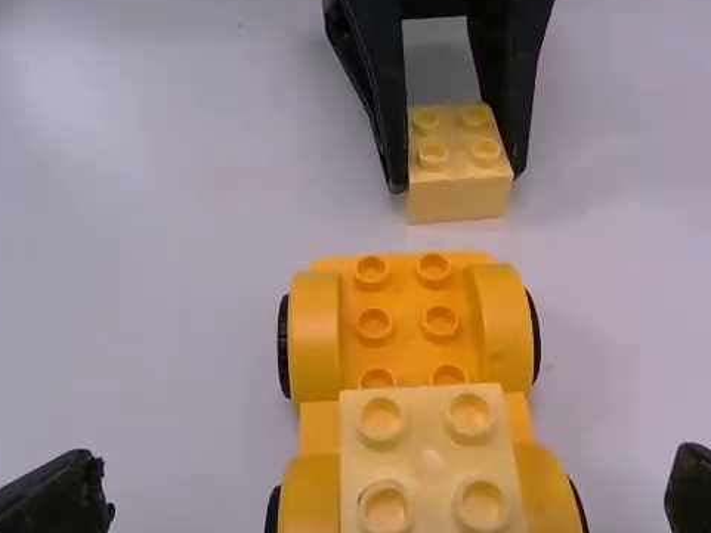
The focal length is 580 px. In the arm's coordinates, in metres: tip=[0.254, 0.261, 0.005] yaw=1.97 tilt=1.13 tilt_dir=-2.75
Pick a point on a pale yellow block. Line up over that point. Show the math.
Pale yellow block: at (432, 499)
Going straight down, the gripper lands at: (385, 492)
Gap right in the picture ≈ 0.009 m
Gap up in the picture ≈ 0.000 m
Picture right, in the arm's axes = (cos(yaw), sin(yaw)) = (cos(1.97), sin(1.97)) = (-0.389, 0.921)
Picture up, in the arm's axes = (-sin(yaw), cos(yaw)) = (-0.921, -0.389)
Move = gap right × picture right + gap up × picture up = 0.009 × (-0.389, 0.921) + 0.000 × (-0.921, -0.389) = (-0.004, 0.008) m
Goal = tip + move = (0.254, 0.261) + (-0.004, 0.008) = (0.250, 0.269) m
Length of the move = √((-0.004)² + 0.008²) = 0.009 m
Lined up before moving (within 0.02 m)? 0.009 < 0.02, so yes
